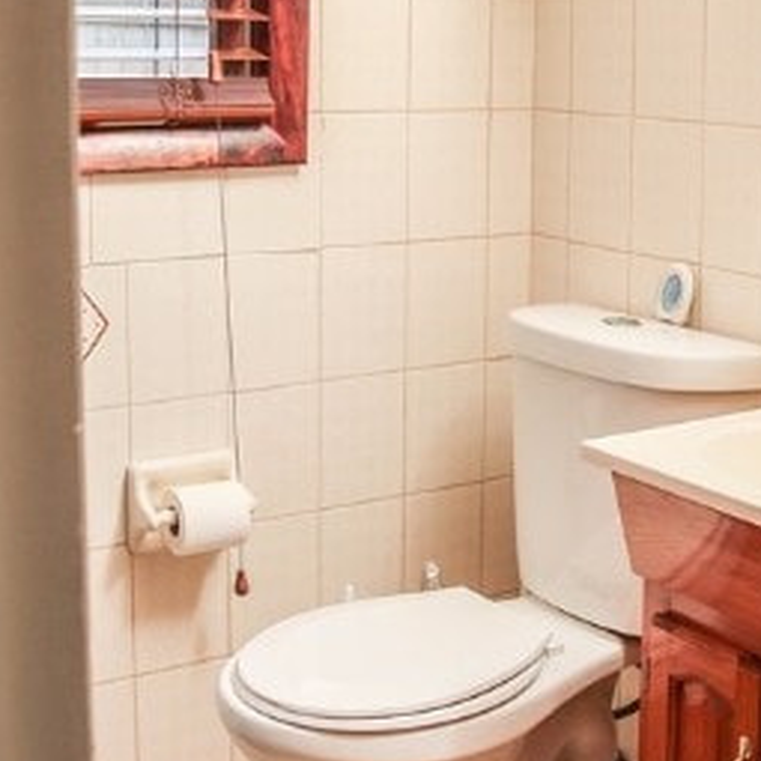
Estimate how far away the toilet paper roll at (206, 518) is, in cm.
214.6
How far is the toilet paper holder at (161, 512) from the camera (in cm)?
218.9
